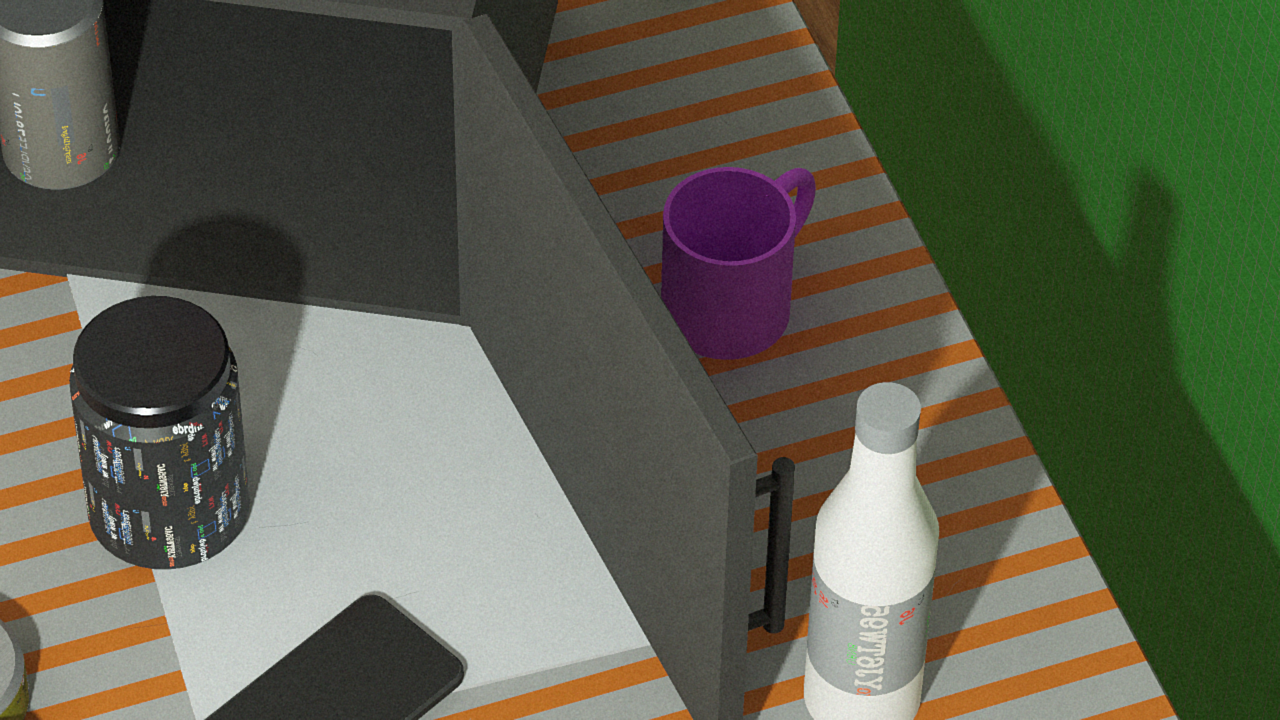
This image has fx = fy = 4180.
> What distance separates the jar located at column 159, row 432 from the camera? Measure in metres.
2.10
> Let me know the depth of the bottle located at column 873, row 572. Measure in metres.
2.02
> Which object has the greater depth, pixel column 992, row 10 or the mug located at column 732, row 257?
pixel column 992, row 10
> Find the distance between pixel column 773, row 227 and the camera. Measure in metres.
2.29
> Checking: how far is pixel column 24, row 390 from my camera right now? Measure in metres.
2.26
